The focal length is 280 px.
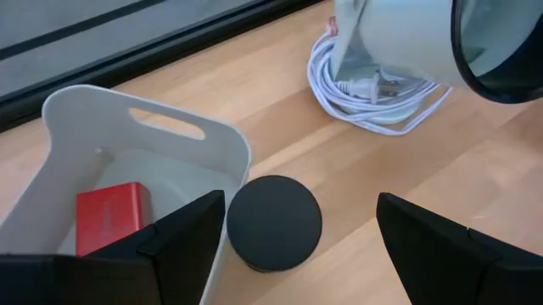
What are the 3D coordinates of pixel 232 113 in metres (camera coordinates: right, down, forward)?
(-0.040, -0.041, 0.270)

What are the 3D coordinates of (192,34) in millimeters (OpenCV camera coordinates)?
(-86, -127, 286)

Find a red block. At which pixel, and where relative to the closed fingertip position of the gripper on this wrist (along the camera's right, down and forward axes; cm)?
[114, 215], offset (-12.5, 2.4, 8.7)

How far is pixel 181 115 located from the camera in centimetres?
17.8

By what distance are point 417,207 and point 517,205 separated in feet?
0.780

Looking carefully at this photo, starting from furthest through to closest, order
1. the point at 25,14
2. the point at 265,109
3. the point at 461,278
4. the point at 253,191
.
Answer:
the point at 25,14
the point at 265,109
the point at 253,191
the point at 461,278

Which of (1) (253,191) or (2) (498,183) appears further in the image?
(2) (498,183)

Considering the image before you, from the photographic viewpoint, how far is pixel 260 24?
319 millimetres

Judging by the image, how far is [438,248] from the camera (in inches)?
2.79

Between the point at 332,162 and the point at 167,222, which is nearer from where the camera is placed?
the point at 167,222

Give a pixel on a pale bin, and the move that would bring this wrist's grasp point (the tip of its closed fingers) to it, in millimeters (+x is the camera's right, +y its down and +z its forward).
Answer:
(153, 161), offset (-117, -14, 132)

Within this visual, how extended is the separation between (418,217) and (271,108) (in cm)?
21.0

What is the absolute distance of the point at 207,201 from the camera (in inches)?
3.68

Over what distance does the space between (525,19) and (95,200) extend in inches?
12.67

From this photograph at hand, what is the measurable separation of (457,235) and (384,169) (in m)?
0.194

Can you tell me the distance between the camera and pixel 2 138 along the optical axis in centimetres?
24.7

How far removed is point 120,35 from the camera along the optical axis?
4.647 ft

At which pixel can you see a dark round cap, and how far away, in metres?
(275,222), 0.132 metres

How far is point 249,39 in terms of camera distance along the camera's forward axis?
0.311 meters

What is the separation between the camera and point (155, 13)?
4.876 feet
